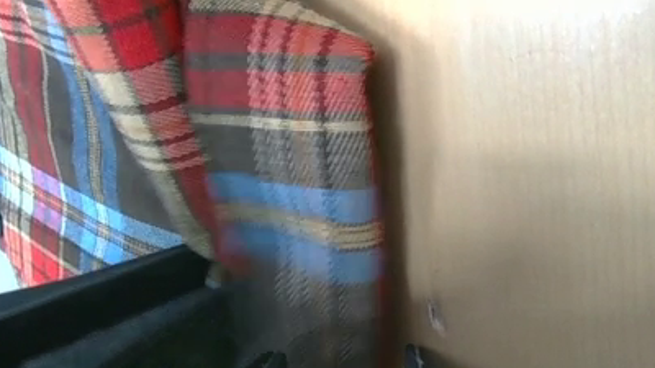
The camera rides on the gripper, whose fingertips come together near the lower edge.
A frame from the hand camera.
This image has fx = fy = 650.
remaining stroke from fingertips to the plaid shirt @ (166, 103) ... 1.2 inches.
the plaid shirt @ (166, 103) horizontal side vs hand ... Left.
